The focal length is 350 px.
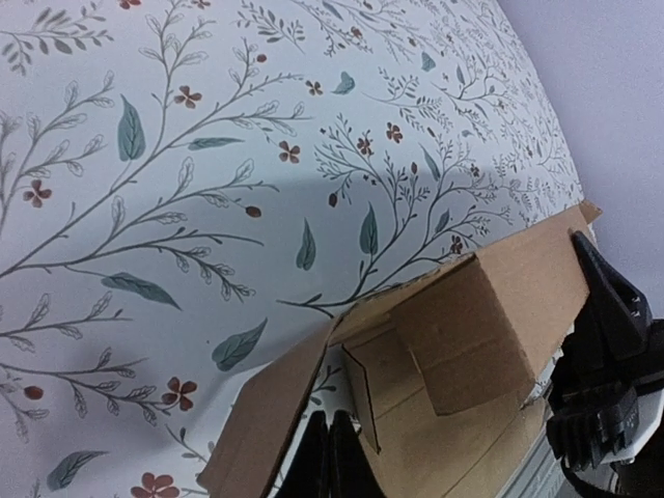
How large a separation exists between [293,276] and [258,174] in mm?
54

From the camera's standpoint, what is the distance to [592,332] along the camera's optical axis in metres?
0.158

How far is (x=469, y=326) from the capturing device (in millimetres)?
110

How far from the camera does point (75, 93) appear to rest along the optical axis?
125 mm

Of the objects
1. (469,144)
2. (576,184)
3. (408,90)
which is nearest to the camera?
(408,90)

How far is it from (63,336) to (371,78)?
0.251 m

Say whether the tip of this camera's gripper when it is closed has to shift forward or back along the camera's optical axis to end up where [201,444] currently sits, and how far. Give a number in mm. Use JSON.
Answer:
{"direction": "forward", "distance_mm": 36}

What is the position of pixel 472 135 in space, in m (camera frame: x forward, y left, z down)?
(0.316, -0.140, -0.106)

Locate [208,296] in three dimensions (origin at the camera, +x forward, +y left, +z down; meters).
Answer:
(0.147, 0.053, 0.023)

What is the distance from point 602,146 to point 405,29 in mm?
538

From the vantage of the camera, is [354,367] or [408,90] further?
[408,90]

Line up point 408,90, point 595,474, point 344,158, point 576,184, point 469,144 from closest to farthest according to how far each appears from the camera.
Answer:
point 595,474
point 344,158
point 408,90
point 469,144
point 576,184

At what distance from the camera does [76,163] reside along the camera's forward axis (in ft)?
0.404

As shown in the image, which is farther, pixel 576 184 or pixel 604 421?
pixel 576 184

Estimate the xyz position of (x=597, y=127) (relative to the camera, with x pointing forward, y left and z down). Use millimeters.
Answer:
(547, -542, -236)

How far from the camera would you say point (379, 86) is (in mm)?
248

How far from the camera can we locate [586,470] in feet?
0.310

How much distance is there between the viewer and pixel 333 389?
6.78 inches

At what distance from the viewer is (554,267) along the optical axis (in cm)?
14.2

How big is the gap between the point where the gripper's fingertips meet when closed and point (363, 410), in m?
0.093

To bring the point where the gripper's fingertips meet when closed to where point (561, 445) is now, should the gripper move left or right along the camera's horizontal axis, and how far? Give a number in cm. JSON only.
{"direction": "right", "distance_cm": 9.5}

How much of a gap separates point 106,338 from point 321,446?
0.322 feet

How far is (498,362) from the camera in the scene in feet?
0.341

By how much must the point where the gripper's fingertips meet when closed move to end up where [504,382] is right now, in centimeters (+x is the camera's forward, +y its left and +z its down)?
(1.0, -5.9, -0.6)

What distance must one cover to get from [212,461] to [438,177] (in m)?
0.239

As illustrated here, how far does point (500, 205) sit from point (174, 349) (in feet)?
1.006

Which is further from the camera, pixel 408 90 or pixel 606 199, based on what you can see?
pixel 606 199
